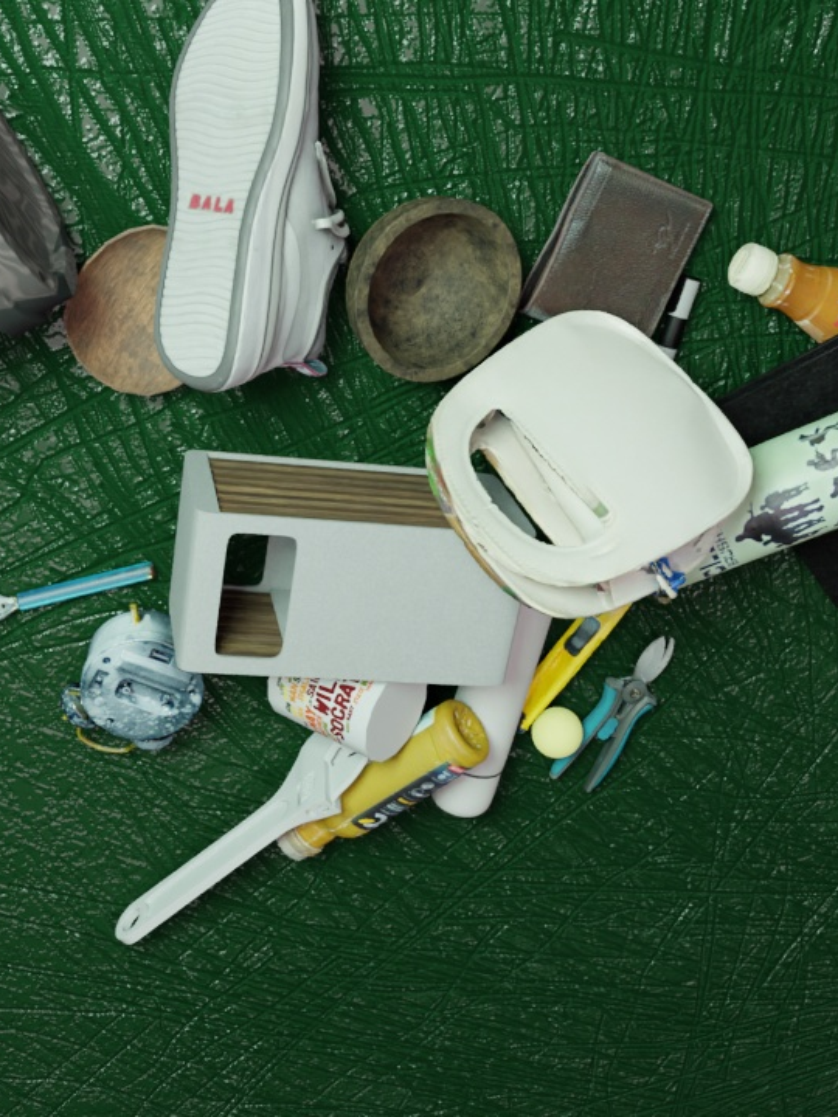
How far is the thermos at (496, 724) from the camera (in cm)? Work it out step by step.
Edges: (521, 607), (452, 815)
Real span parallel to the image plane ≈ 16.8 cm
Span in the image = √((521 − 452)² + (815 − 607)²) = 219 px
Focal length ≈ 1420 px
Depth = focal length × real span / span in the image = 1420 × 16.8 / 219 = 108.9 cm
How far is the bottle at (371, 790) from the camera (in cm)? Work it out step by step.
Edges: (294, 859), (475, 712)
Real span parallel to the image plane ≈ 17.8 cm
Span in the image = √((475 − 294)² + (859 − 712)²) = 233 px
Depth = focal length × real span / span in the image = 1420 × 17.8 / 233 = 108.5 cm
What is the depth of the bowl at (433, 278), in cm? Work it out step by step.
Edges: (433, 196), (433, 382)
Real span parallel to the image plane ≈ 12.3 cm
Span in the image = 382 − 196 = 186 px
Depth = focal length × real span / span in the image = 1420 × 12.3 / 186 = 93.9 cm
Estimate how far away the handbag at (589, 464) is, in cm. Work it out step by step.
Edges: (464, 377), (661, 585)
Real span parallel to the image plane ≈ 19.0 cm
Span in the image = √((661 − 464)² + (585 − 377)²) = 286 px
Depth = focal length × real span / span in the image = 1420 × 19.0 / 286 = 94.3 cm
